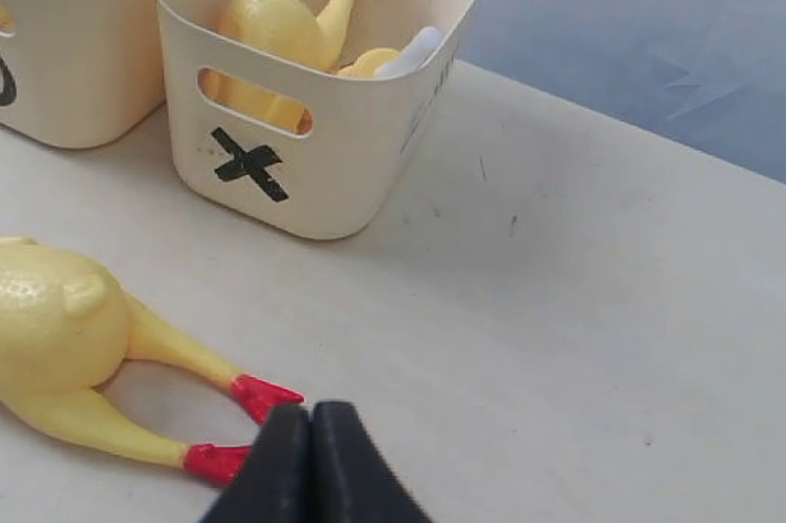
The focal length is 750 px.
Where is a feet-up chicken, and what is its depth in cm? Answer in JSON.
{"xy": [25, 318], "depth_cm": 37.2}
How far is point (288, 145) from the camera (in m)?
0.455
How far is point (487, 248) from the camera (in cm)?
54.2
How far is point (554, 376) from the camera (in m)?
0.471
